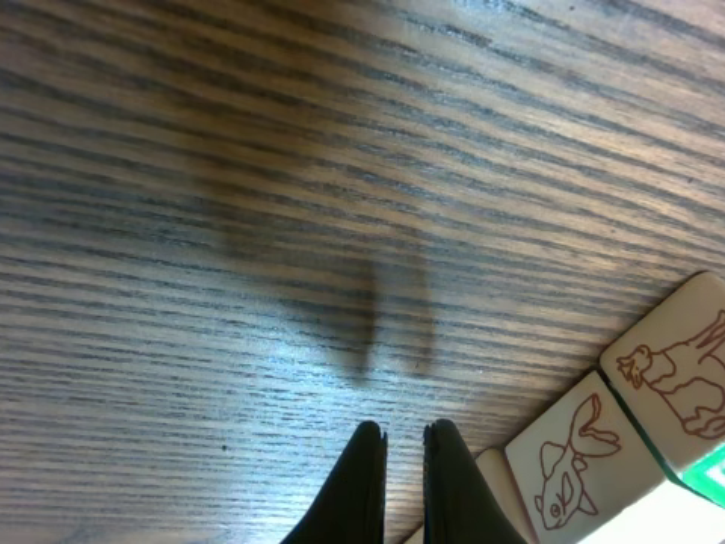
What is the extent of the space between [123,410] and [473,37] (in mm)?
96

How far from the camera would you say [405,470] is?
0.122m

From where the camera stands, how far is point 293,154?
3.06 inches

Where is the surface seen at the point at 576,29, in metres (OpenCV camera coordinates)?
(0.032, -0.036, 0.070)

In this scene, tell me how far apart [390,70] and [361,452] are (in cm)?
5.9

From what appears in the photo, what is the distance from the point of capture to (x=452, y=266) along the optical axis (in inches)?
3.57

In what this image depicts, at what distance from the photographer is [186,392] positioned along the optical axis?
0.102 meters

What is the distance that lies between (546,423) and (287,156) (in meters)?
0.083

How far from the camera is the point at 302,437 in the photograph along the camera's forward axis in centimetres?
11.2

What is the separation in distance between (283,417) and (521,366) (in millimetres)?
53

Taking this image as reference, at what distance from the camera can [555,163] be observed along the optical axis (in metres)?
0.081

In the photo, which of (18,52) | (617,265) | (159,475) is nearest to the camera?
(18,52)

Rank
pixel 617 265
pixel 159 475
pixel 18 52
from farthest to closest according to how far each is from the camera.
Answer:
1. pixel 159 475
2. pixel 617 265
3. pixel 18 52

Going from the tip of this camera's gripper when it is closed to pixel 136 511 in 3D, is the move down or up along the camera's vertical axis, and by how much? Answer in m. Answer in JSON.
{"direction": "down", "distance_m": 0.024}

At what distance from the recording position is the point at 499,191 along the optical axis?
0.083 meters

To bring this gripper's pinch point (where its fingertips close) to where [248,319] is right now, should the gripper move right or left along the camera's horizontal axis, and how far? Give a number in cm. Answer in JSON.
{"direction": "left", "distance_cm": 2.7}

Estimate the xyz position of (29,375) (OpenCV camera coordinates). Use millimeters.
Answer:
(-63, 20, 97)

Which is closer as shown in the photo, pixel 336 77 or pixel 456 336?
pixel 336 77

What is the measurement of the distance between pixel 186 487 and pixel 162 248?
2.55 inches

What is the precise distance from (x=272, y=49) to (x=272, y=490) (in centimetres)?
10.0

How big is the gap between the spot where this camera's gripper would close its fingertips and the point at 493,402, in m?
0.029

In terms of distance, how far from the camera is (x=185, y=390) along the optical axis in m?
0.102

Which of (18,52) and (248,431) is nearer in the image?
(18,52)

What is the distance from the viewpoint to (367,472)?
0.237 ft

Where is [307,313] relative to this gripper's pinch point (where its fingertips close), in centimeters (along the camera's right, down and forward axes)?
(-1.6, -2.6, -0.1)

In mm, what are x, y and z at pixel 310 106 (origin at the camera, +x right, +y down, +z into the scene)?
(-8, -25, 74)

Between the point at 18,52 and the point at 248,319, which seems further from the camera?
the point at 248,319
